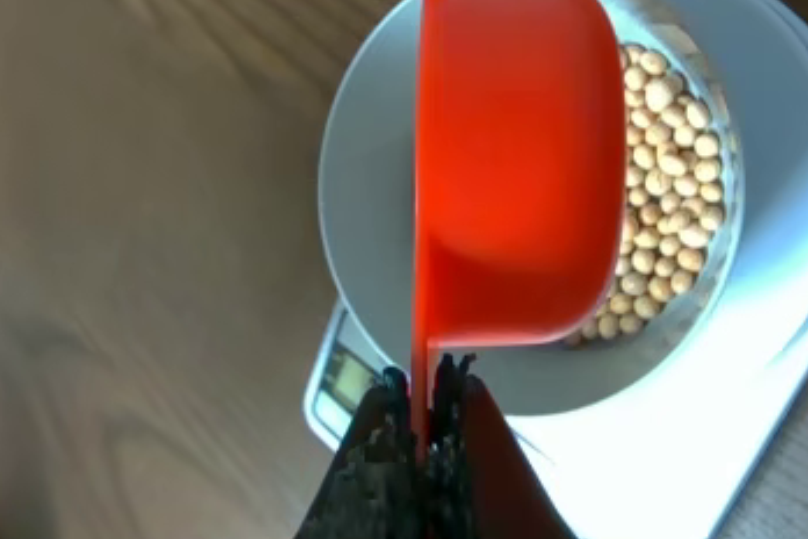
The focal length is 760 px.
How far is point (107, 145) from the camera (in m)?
0.430
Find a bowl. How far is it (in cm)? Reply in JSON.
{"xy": [546, 379], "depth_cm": 20.1}
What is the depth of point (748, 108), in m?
0.200
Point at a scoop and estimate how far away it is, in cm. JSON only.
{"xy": [521, 149], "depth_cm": 9.2}
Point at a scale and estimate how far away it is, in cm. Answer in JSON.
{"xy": [646, 456], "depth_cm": 22.8}
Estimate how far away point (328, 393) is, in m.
0.307
